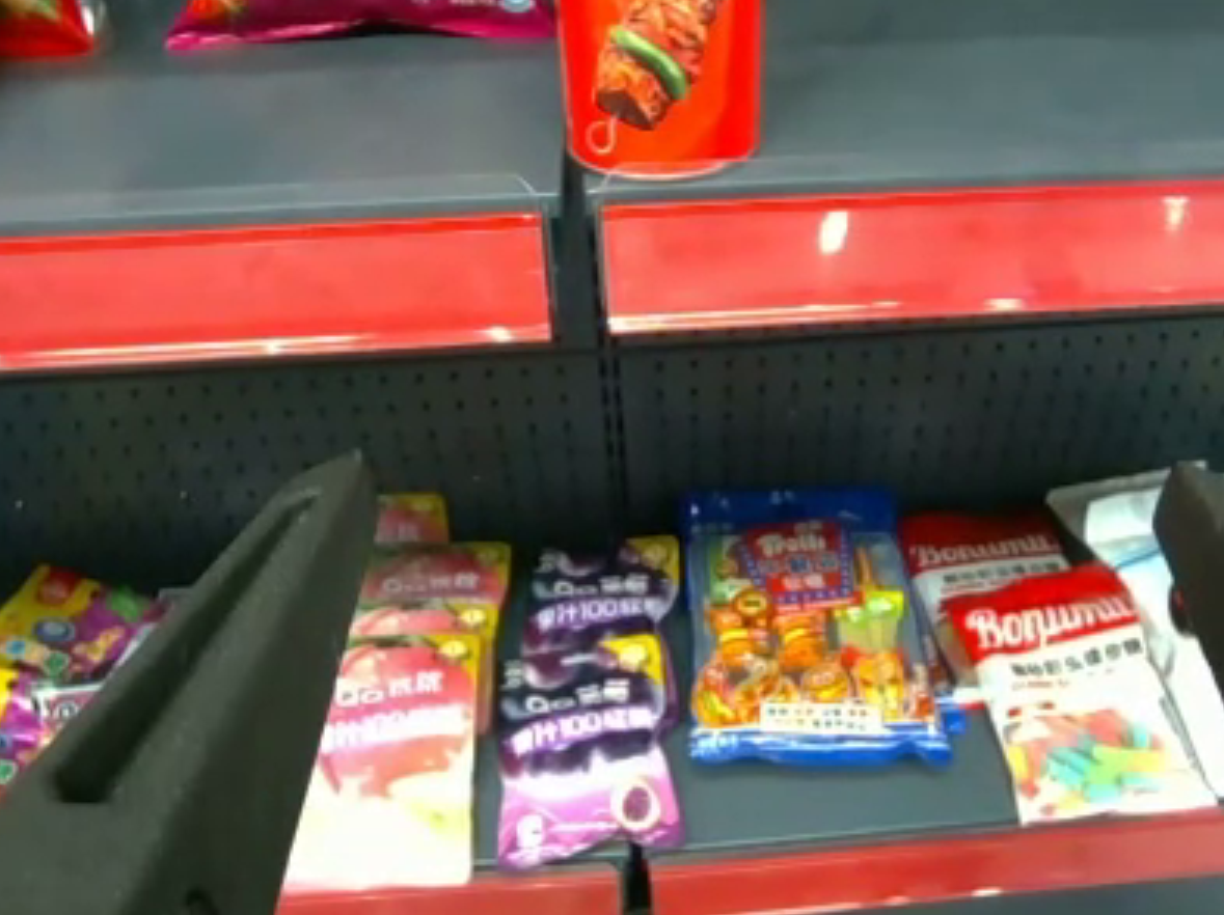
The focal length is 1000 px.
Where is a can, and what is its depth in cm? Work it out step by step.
Position in the image: (658, 20)
Edge pixels: (562, 70), (758, 70)
Apparent span = 758 - 562 = 196 px
True span ≈ 6.2 cm
Distance from the camera = focal length * true span / apparent span = 1000 * 6.2 / 196 = 31.6 cm
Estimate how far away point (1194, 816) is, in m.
0.614
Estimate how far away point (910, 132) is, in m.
0.343
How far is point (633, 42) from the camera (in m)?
0.297
